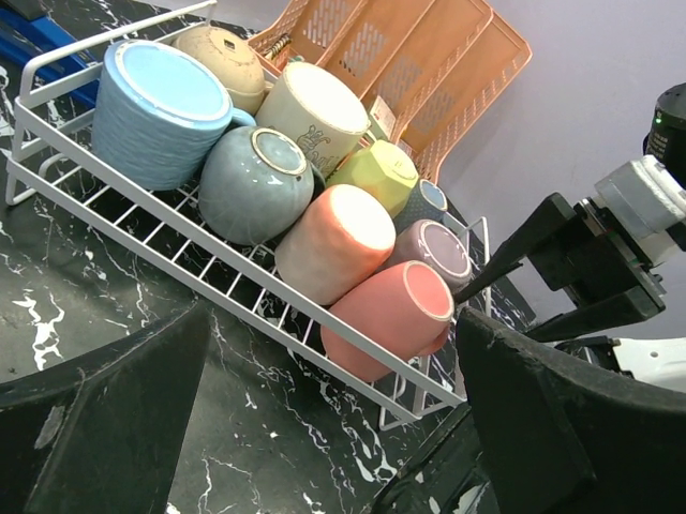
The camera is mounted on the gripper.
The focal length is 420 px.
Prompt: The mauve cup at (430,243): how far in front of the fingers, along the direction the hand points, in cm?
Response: 20.4 cm.

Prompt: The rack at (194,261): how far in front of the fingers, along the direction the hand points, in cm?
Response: 17.9 cm.

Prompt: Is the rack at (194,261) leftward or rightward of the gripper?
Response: Left.

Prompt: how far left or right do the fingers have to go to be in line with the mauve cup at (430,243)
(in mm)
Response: Right by 96 mm.

